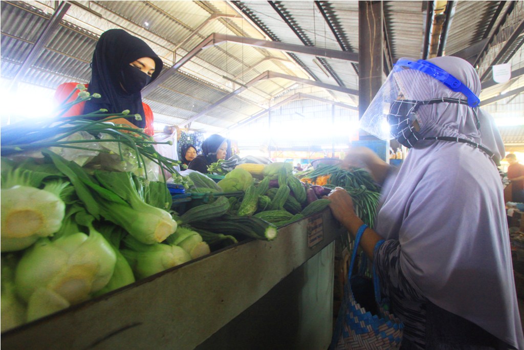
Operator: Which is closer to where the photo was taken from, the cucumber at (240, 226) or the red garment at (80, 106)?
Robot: The cucumber.
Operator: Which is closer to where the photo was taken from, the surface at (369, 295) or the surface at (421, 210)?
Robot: The surface at (421, 210).
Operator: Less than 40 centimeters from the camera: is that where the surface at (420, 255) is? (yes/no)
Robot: No.
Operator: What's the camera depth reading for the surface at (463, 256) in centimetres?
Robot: ~85.2 centimeters.
